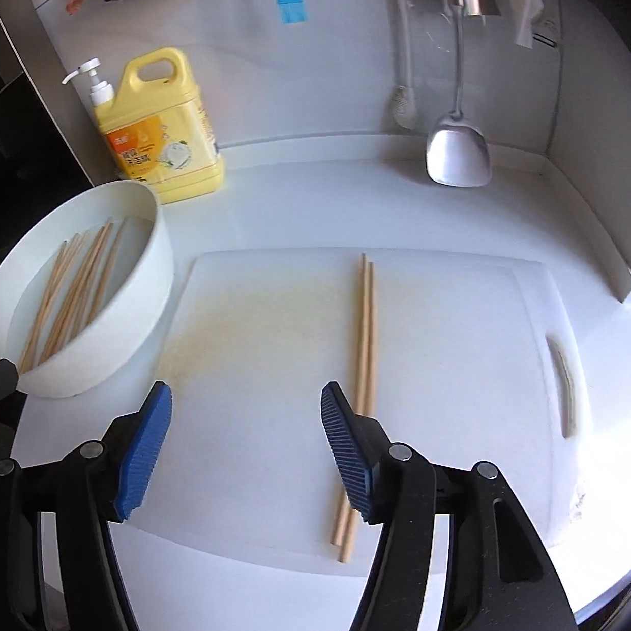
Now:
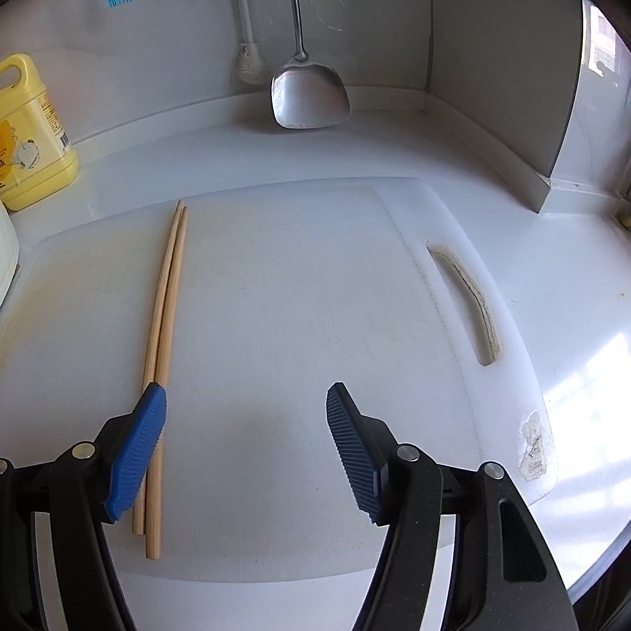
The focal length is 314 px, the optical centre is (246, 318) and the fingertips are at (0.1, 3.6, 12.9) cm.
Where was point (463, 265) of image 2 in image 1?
[566, 355]
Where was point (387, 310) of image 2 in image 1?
[516, 389]
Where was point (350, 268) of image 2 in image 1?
[496, 349]
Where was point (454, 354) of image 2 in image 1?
[550, 427]
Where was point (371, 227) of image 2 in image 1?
[511, 312]
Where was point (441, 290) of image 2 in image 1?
[549, 374]
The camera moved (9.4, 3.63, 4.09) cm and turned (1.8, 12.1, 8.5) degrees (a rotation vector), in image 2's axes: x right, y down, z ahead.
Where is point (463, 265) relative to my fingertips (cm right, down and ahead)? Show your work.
Same point in image 1: (566, 355)
Lens distortion: too large to triangulate
Estimated depth ≈ 18.0 cm
Right of the camera ≈ 15.3 cm
Down from the camera ≈ -3.7 cm
From the fingertips = (right, down, depth) - fingertips = (15.3, -3.7, 18.0) - (0.1, 3.6, 12.9) = (15.2, -7.3, 5.1) cm
Between the fingers? no
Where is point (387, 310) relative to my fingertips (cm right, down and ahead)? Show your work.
Same point in image 1: (516, 389)
Lens distortion: too large to triangulate
Estimated depth ≈ 16.8 cm
Right of the camera ≈ 8.1 cm
Down from the camera ≈ -0.5 cm
From the fingertips = (right, down, depth) - fingertips = (8.1, -0.5, 16.8) - (0.1, 3.6, 12.9) = (8.0, -4.1, 3.9) cm
Between the fingers? no
